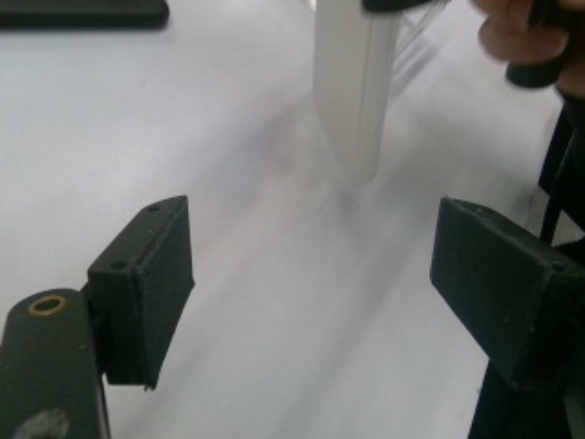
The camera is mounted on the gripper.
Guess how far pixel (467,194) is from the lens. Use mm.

293

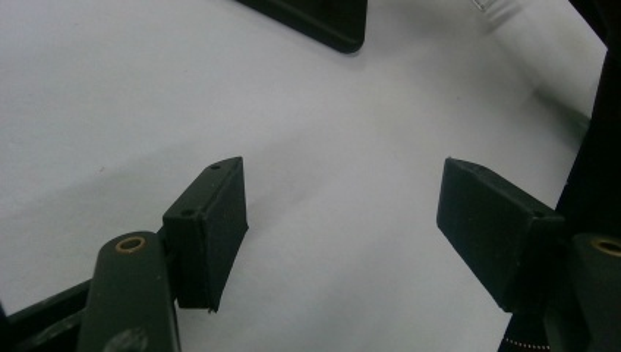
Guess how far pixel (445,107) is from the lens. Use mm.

229

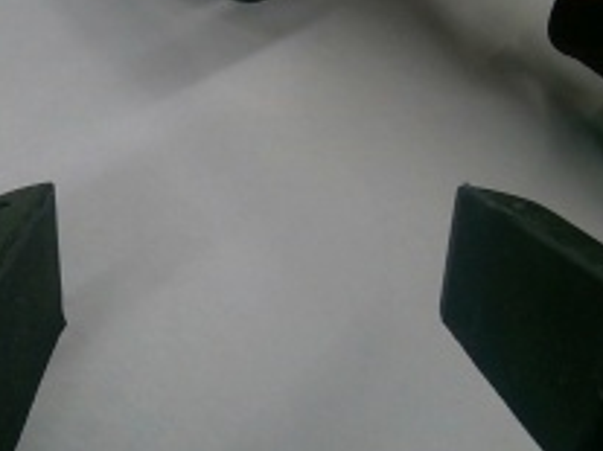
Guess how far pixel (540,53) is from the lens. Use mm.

298

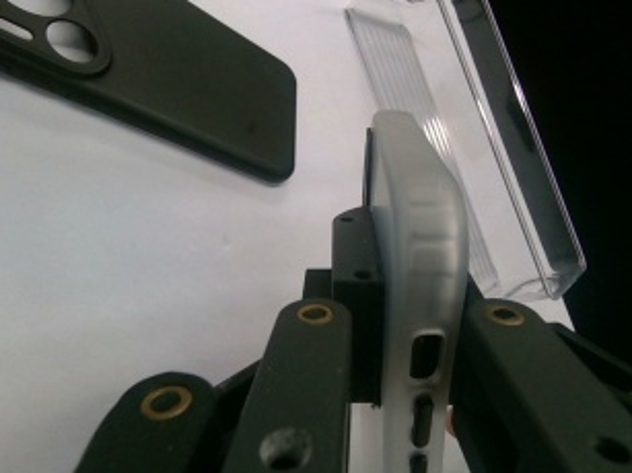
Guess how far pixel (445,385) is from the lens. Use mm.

81

